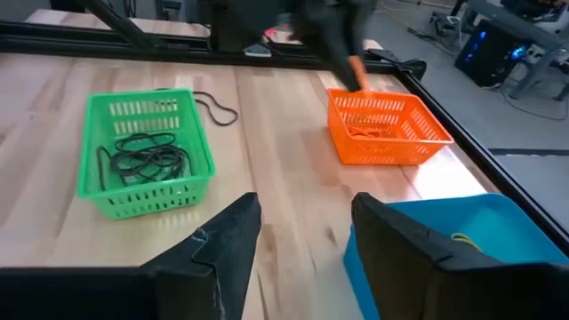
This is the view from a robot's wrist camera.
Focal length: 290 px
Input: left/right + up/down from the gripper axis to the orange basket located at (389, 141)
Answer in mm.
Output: right 121 millimeters, then down 53 millimeters
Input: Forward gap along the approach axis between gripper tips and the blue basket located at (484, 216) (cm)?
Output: 17.6 centimeters
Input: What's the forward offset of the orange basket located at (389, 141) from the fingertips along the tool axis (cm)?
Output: 24.8 centimeters
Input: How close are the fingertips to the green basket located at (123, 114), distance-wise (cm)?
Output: 32.0 centimeters
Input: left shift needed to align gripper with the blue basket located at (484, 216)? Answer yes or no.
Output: no
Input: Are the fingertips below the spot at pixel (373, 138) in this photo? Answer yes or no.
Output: yes
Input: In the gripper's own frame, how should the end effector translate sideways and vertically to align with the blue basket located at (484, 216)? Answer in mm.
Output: right 210 millimeters, then down 115 millimeters
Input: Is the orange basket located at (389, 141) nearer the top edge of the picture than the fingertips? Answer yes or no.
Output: yes
